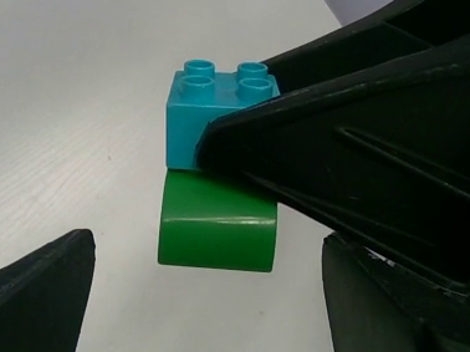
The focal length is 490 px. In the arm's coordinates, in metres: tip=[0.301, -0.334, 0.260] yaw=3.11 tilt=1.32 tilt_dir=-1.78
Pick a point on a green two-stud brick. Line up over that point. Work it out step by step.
Green two-stud brick: at (218, 226)
Going straight down, the gripper lands at: (204, 240)
Gap right in the image ≈ -0.010 m (measured parallel to the ground, though from here the point appears right of the landing spot)
Gap up in the image ≈ -0.003 m
Image right, in the arm's axes = (cos(yaw), sin(yaw)) = (cos(3.11), sin(3.11)) = (-1.000, 0.032)
Image up, in the arm's axes = (-sin(yaw), cos(yaw)) = (-0.032, -1.000)
Move = gap right × image right + gap up × image up = -0.010 × (-1.000, 0.032) + (-0.003) × (-0.032, -1.000) = (0.010, 0.003) m
Goal = tip + move = (0.301, -0.334) + (0.010, 0.003) = (0.311, -0.331) m
Distance to move = √(0.010² + 0.003²) = 0.010 m
Lined up before the move (within 0.02 m)? 0.010 < 0.02, so yes
